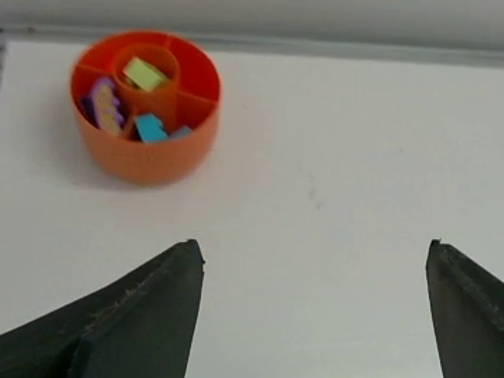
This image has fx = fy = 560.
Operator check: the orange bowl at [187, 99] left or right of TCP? In this image, the orange bowl sits on the gripper's left.
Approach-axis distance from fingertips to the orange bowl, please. Moving straight along its axis, the tool tip reaches the level of the orange bowl after 346 mm.
